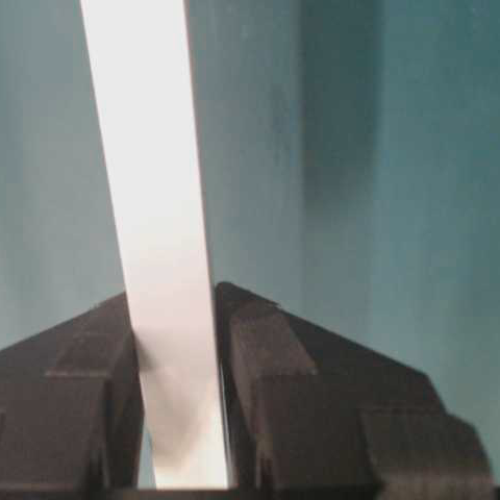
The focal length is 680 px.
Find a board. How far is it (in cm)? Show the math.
Pixel: (146, 156)
Opposite edges: (119, 247), (205, 238)
Apparent size = sqrt((205 - 119)^2 + (247 - 238)^2) = 86 px
Actual size: about 1.5 cm
Depth = focal length * actual size / apparent size = 680 * 1.5 / 86 = 11.9 cm
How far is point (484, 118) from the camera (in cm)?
29.2
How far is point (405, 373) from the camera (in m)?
0.092
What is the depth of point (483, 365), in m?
0.350
